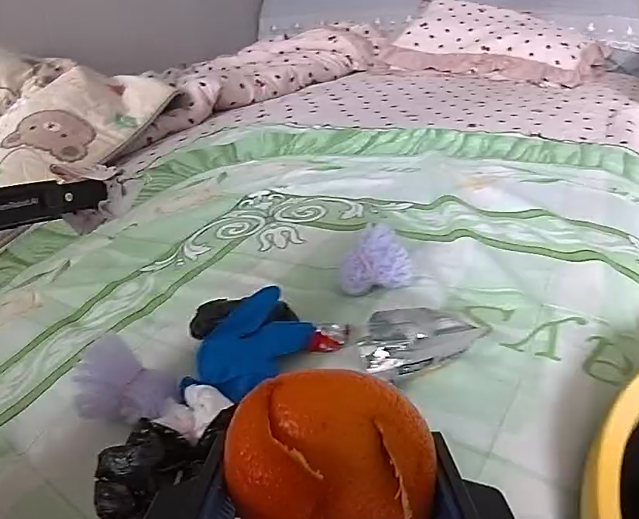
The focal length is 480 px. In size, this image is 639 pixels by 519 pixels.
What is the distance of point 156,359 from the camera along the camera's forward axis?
41.2 cm

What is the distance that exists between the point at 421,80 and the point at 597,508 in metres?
1.595

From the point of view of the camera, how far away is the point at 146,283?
547 millimetres

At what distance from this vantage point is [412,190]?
0.660 meters

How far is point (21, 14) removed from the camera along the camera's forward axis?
4.919 feet

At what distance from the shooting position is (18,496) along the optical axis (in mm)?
275

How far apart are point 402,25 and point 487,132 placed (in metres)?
1.403

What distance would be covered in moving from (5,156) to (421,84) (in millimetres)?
1257

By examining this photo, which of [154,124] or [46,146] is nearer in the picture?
[46,146]

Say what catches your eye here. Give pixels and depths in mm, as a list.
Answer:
- orange peel (328, 464): 99 mm
- silver foil wrapper (413, 339): 316 mm
- black plastic bag (142, 464): 247 mm
- blue glove (252, 339): 349 mm

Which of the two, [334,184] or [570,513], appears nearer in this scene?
[570,513]

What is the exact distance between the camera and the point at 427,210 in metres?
0.590

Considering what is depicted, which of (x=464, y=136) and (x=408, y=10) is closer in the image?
(x=464, y=136)

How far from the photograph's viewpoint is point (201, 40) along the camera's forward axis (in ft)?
7.560

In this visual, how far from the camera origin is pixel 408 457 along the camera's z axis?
98mm

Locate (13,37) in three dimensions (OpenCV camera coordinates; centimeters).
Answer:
(-124.0, -95.7, 150.3)

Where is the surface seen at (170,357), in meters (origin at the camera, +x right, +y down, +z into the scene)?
(-0.136, 0.086, 0.411)

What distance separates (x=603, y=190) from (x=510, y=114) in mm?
542
